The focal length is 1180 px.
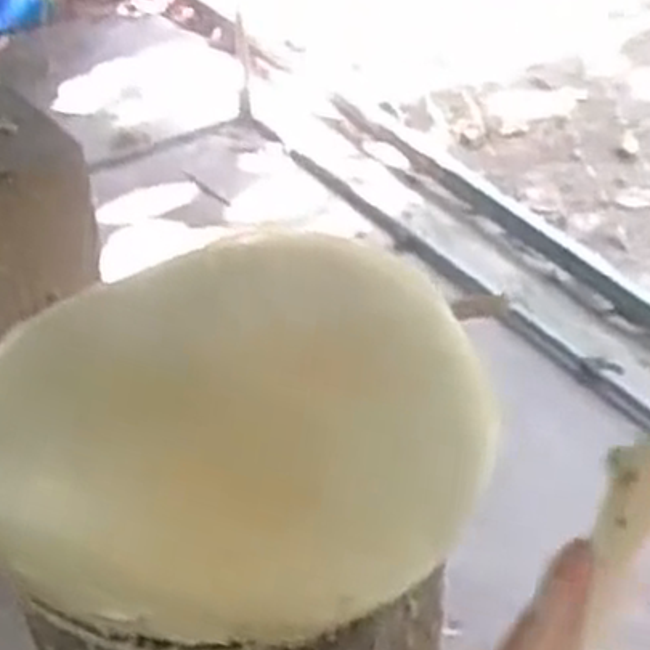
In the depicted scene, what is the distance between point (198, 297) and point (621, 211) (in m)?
2.015

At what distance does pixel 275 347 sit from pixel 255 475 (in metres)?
0.103

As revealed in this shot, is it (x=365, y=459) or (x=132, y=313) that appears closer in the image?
(x=365, y=459)

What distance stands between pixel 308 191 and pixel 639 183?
78.1 cm

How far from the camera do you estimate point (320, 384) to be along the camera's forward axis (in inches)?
33.70

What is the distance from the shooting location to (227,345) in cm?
88.4

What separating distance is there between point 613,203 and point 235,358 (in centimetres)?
205.3

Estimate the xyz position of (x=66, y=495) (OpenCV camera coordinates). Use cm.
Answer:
(-18.3, 12.0, 82.3)

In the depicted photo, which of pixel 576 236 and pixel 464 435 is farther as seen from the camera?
pixel 576 236

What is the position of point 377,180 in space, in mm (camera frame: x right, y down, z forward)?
(126, -347, 2832)

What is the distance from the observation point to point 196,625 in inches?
29.78

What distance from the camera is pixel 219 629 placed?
757mm

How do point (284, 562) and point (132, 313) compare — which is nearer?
point (284, 562)

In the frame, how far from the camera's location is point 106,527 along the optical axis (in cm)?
80.2

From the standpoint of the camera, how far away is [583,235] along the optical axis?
2.683m

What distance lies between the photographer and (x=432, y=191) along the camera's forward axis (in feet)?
9.216

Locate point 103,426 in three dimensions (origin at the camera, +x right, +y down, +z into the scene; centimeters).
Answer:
(-16.3, 7.4, 85.8)

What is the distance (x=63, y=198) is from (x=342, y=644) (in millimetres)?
948

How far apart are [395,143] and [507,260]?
473 mm

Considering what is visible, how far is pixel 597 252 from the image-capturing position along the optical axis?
261.5cm

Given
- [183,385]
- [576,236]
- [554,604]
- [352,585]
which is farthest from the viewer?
[576,236]

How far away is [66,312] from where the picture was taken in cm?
93.5

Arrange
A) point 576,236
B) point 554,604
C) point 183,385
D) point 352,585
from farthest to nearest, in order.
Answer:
point 576,236 → point 183,385 → point 352,585 → point 554,604
